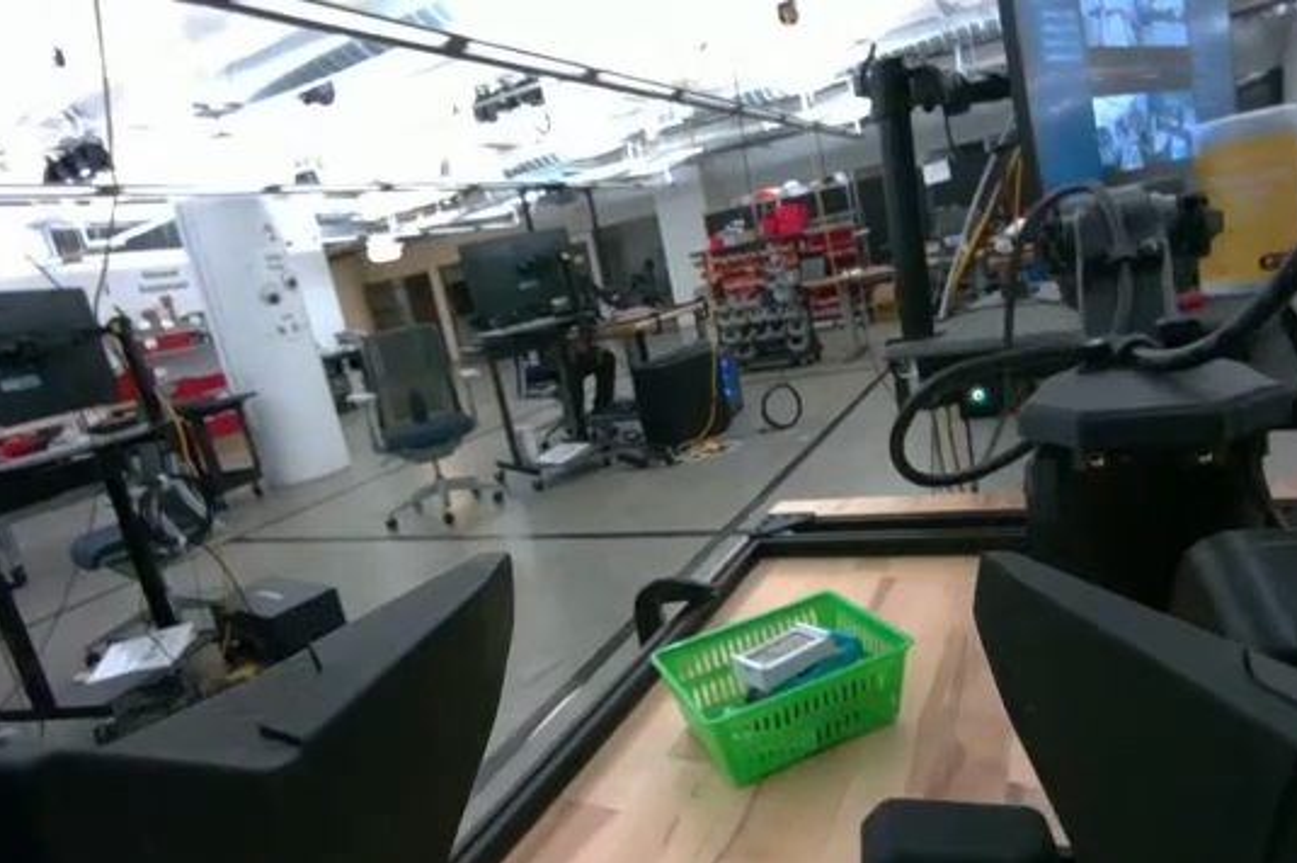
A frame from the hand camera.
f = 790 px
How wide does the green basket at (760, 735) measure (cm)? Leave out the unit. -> 15.6
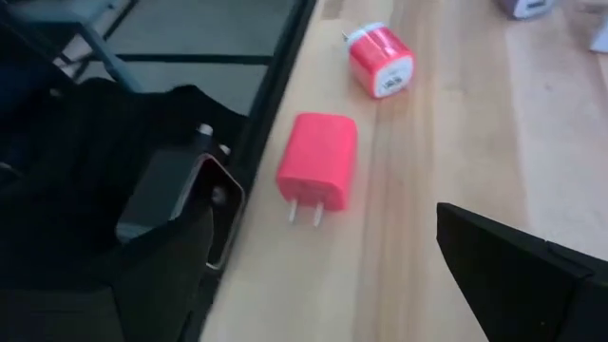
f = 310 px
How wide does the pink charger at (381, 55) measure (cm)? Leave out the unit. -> 3.3
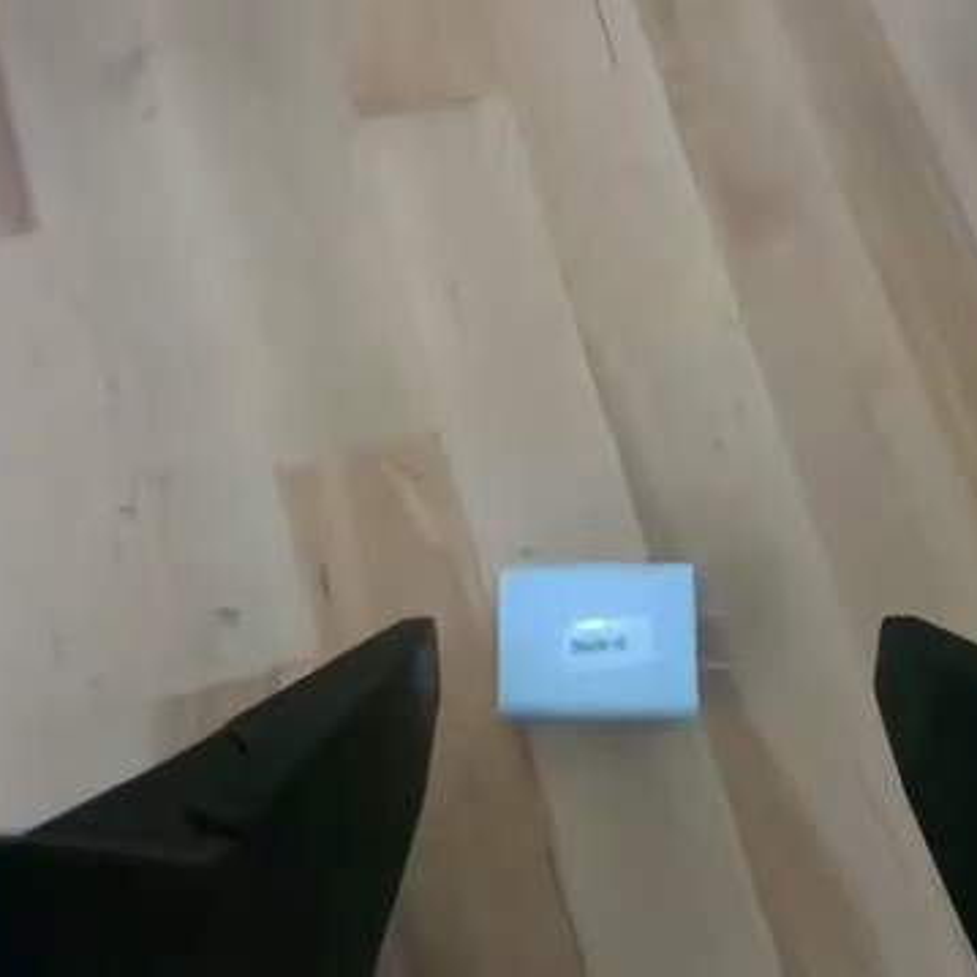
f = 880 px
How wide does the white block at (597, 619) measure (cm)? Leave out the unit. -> 4.5
